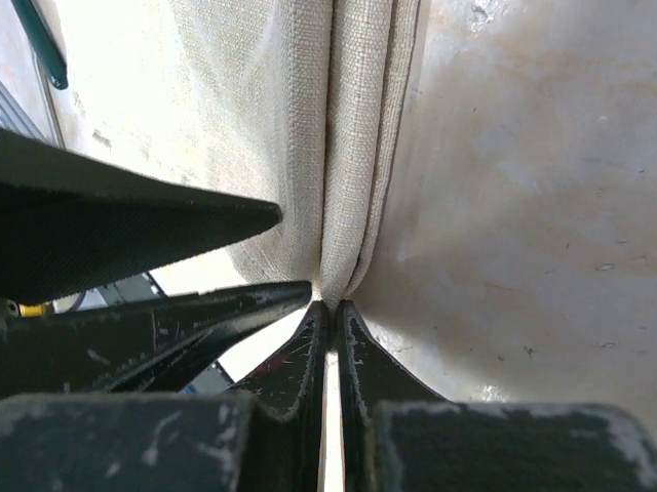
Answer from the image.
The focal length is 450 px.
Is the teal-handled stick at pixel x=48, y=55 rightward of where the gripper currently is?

No.

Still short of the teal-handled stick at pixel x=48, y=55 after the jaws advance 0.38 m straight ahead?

No.

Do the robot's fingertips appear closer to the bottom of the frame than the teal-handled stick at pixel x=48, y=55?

Yes.

